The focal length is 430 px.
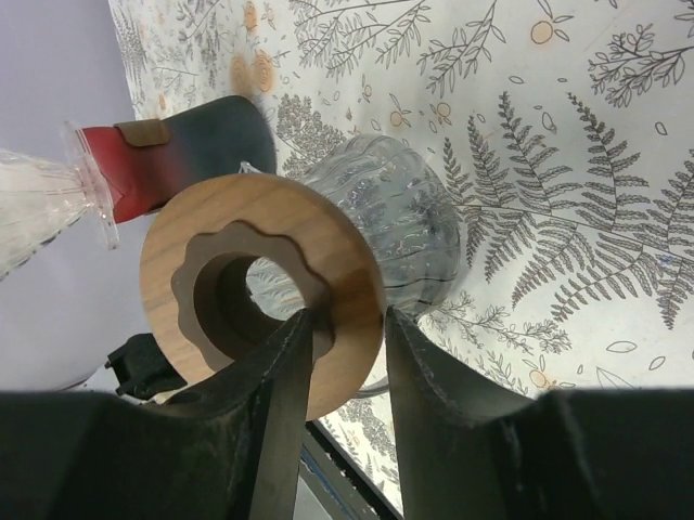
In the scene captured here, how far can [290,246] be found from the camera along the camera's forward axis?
0.466 ft

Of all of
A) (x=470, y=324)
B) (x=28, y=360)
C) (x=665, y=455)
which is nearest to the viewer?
(x=665, y=455)

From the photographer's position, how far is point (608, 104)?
0.499 feet

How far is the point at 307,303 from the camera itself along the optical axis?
0.146m

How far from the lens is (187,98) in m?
0.464

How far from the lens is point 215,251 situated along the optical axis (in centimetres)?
15.3

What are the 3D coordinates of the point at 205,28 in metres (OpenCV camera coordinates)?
(-0.131, -0.212, 0.378)

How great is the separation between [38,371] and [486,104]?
3.246ft

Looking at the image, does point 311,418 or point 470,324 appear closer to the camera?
point 311,418

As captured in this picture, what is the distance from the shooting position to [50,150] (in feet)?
2.238

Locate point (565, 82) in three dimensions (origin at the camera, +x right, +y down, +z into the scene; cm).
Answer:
(8.2, -7.0, 16.1)

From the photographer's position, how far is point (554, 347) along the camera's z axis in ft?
0.668

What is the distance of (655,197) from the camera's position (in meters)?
0.151

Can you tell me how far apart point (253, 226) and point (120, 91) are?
71.6 centimetres

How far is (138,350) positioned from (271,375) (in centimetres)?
59.5

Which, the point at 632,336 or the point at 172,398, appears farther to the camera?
the point at 632,336

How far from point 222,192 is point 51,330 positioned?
0.878 metres
